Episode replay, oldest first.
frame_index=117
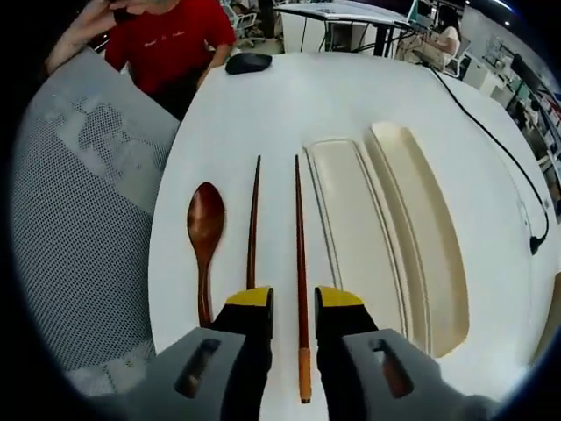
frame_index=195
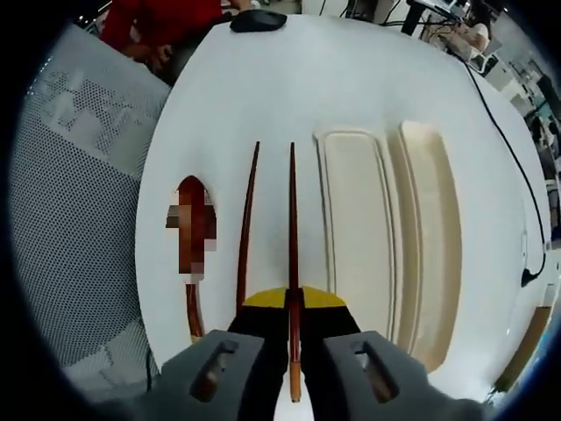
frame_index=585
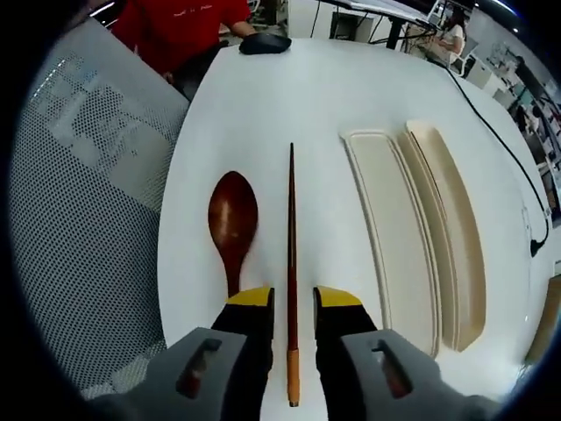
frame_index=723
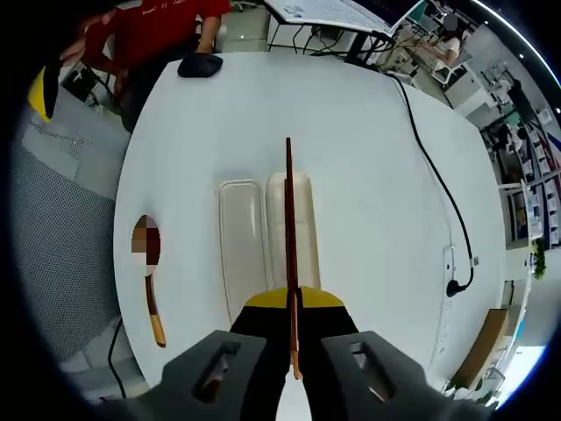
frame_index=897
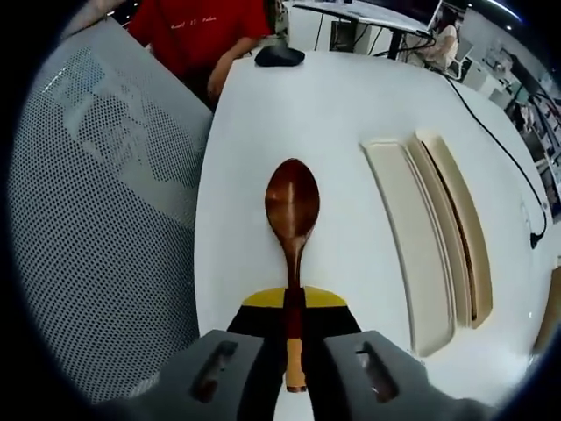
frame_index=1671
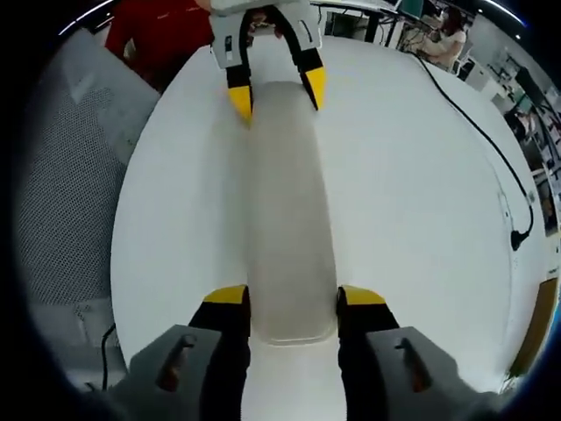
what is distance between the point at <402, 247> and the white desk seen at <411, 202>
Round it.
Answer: Somewhere around 0.05 metres.
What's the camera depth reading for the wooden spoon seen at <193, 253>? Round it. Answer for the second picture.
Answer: It's 0.13 metres away.
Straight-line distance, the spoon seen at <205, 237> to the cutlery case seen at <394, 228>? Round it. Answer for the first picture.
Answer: Around 0.17 metres, point to point.
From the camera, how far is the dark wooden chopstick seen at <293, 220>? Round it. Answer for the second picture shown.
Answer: 0.14 metres.
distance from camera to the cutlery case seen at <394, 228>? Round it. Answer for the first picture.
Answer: 0.15 metres, roughly.
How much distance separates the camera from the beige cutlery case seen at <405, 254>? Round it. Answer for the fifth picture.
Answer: Roughly 0.14 metres.
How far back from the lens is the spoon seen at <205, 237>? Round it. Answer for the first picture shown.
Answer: Estimated at 0.15 metres.
